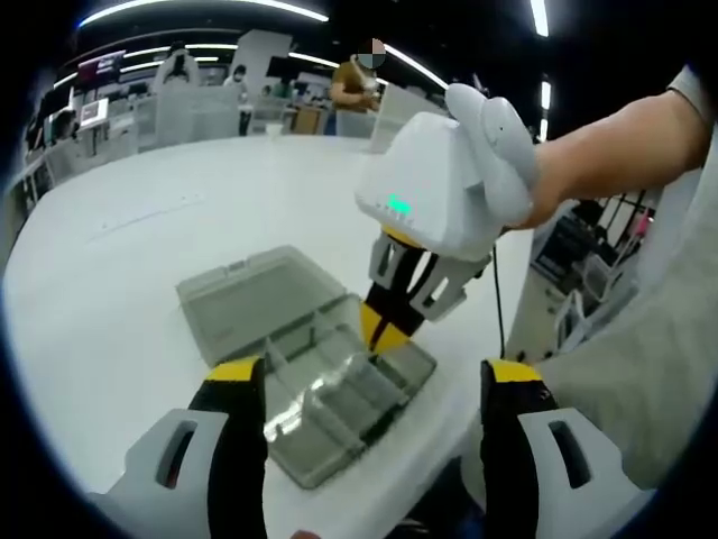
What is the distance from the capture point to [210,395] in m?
0.062

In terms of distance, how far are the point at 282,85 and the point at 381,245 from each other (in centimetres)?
389.8

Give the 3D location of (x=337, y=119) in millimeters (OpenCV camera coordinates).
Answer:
(-204, -882, 1291)

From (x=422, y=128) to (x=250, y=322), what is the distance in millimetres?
222

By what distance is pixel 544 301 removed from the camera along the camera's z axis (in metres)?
2.017

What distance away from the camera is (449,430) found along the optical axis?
0.189 metres

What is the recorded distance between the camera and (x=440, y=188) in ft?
0.275

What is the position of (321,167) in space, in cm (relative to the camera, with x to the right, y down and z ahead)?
(-15.1, -29.2, 69.6)

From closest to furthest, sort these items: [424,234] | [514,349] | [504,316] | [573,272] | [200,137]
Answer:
[424,234] < [504,316] < [200,137] < [514,349] < [573,272]

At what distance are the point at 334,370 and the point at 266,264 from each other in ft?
0.506

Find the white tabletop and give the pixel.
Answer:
[135,247]

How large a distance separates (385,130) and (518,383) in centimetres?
121.6

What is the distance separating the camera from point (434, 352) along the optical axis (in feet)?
0.886

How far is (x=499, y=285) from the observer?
1.424 feet

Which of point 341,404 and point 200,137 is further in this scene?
point 200,137

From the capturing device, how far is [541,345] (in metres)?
1.450

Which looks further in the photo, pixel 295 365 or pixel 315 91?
pixel 315 91

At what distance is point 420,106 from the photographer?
114.4cm

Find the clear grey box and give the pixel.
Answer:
[309,376]
